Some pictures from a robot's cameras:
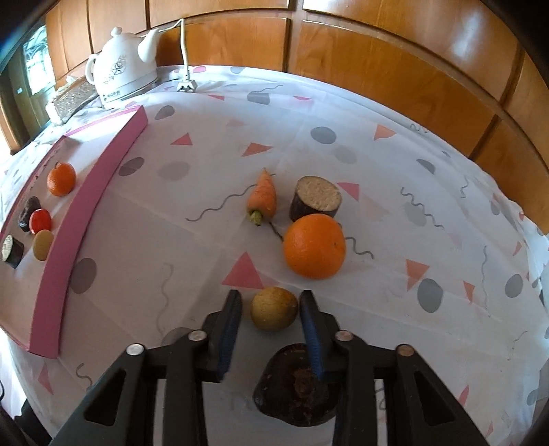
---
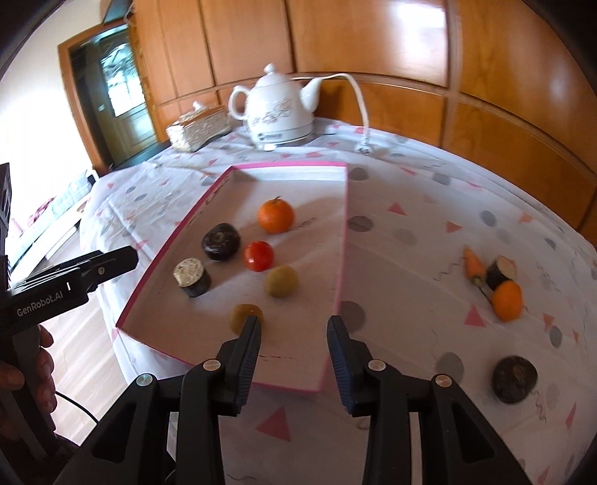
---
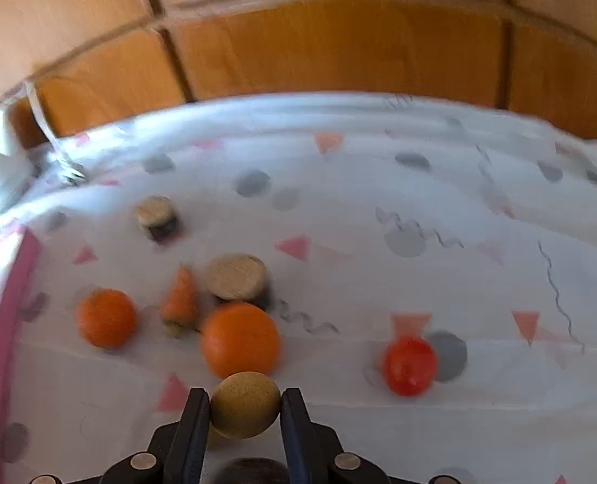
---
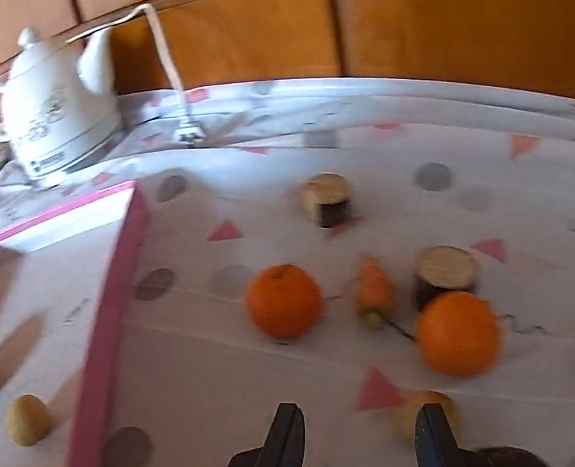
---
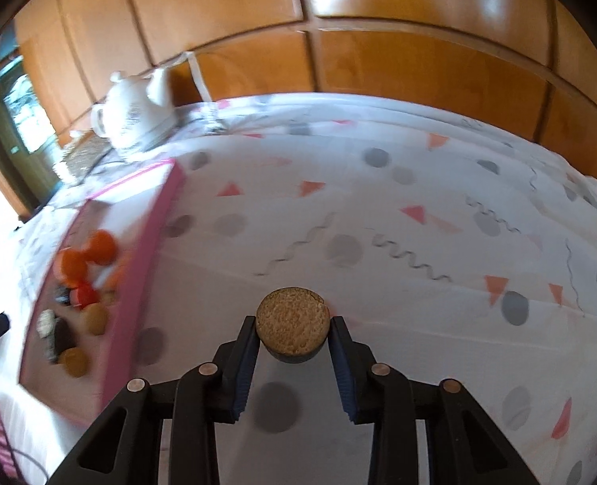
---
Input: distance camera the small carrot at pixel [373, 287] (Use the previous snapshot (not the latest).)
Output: Around 230 mm.
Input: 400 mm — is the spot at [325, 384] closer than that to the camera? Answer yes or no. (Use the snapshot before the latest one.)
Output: Yes.
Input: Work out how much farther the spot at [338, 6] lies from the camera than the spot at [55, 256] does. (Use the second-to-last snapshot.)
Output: By about 74 mm.
